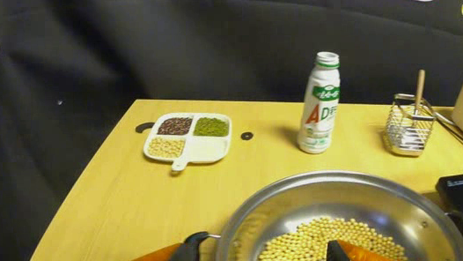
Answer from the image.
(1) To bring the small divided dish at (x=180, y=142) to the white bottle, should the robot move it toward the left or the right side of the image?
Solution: right
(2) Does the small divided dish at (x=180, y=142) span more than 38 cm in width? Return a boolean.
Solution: false
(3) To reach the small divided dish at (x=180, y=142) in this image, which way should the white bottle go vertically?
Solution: down
